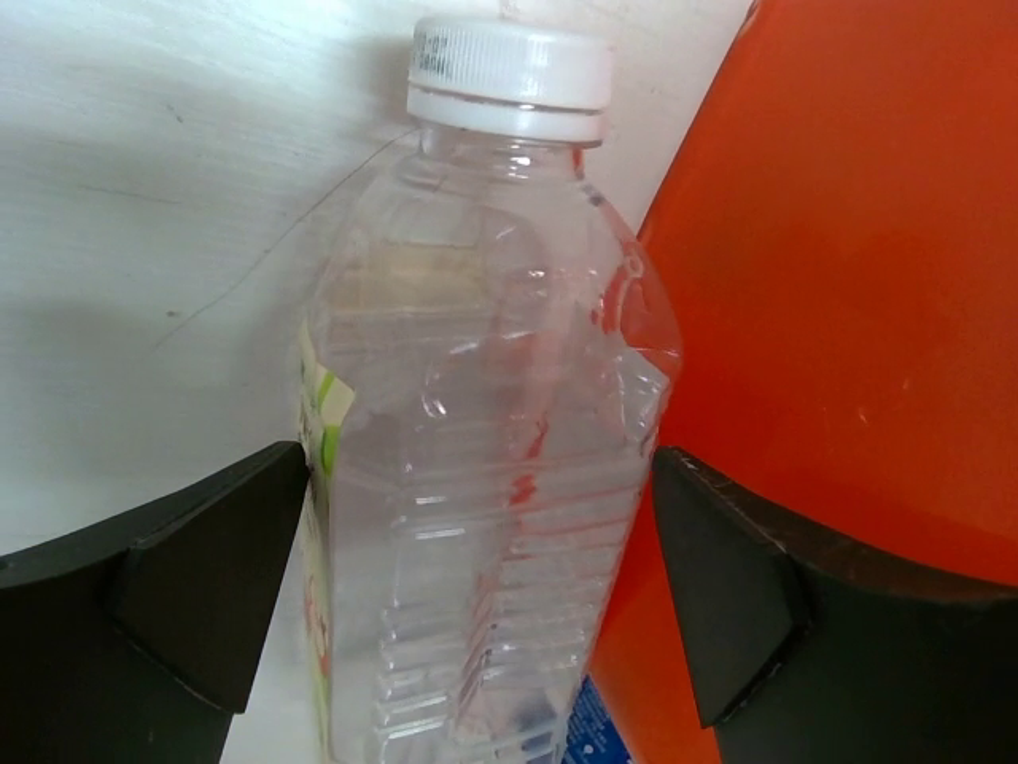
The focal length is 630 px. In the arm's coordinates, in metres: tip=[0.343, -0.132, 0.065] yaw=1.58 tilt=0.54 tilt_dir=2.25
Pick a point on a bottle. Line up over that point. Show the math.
Bottle: pixel (489, 343)
Where the gripper would land: (474, 458)
Error right in the picture ≈ 0.000 m
Error up in the picture ≈ 0.035 m
Picture right, in the arm's axes = (cos(yaw), sin(yaw)) = (cos(1.58), sin(1.58)) = (-0.009, 1.000)
Picture up, in the arm's axes = (-sin(yaw), cos(yaw)) = (-1.000, -0.009)
Move = error right × picture right + error up × picture up = 0.000 × (-0.009, 1.000) + 0.035 × (-1.000, -0.009) = (-0.035, 0.000) m
Goal = tip + move = (0.343, -0.132) + (-0.035, 0.000) = (0.308, -0.132) m
Distance to move = √((-0.035)² + 0.000²) = 0.035 m
Lined up before moving (within 0.02 m)? 0.035 ≥ 0.02, so no
